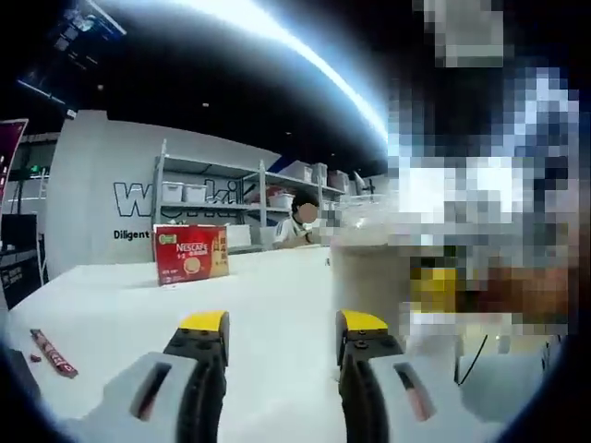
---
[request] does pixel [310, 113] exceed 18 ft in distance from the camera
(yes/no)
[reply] no
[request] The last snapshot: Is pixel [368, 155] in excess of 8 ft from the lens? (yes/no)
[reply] yes
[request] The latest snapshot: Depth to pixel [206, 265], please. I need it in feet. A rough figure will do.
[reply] 2 ft
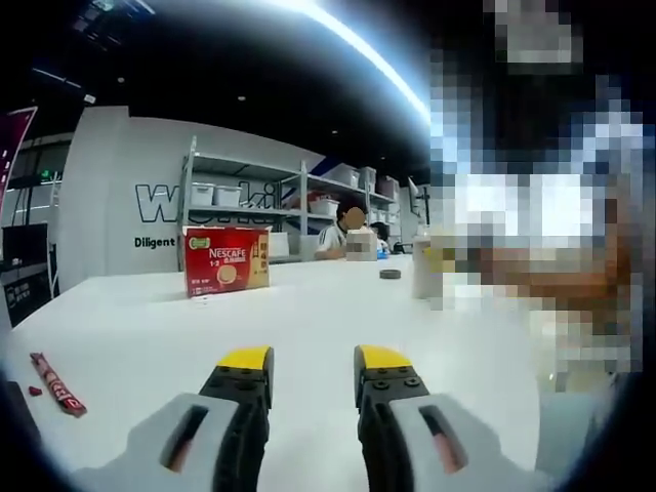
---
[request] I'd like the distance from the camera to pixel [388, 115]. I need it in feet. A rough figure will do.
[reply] 9 ft
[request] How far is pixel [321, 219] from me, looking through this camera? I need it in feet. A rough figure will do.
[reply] 11 ft
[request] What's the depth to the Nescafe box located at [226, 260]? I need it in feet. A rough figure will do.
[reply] 2 ft
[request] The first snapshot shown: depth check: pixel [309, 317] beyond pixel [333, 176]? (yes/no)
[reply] no
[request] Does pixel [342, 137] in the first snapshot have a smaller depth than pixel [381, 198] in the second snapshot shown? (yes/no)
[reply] yes
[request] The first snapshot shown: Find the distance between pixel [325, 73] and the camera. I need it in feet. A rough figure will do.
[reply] 5 ft
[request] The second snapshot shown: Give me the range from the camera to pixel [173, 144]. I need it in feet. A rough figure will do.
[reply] 7 ft
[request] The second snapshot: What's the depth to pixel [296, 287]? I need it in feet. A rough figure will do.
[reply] 2 ft
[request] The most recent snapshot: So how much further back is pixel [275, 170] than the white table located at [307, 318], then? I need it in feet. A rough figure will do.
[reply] 7 ft
